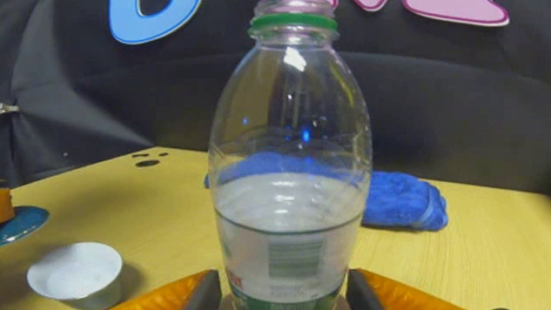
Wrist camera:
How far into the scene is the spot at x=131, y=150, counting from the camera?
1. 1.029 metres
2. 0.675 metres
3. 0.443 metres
2.
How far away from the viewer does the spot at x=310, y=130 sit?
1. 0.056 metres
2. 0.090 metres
2.
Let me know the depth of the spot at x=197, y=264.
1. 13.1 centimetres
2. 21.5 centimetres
2.
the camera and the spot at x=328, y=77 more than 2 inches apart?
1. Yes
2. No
1.
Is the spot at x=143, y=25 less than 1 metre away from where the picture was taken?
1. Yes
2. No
1.
